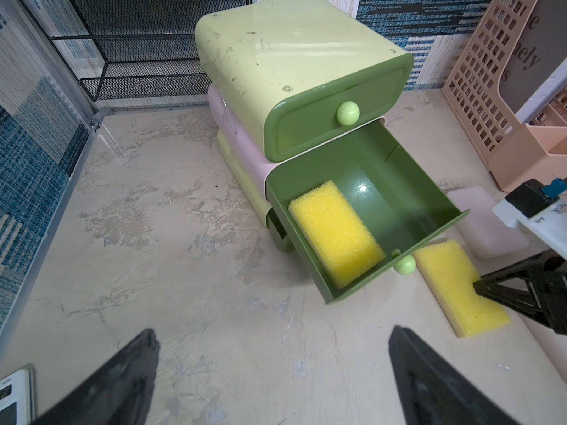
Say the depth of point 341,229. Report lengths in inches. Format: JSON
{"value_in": 11}
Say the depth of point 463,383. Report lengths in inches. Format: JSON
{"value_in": 3}
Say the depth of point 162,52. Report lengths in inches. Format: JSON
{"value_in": 20}
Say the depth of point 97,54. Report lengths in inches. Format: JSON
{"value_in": 19}
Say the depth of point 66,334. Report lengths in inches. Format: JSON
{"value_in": 12}
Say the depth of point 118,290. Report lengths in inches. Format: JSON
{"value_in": 13}
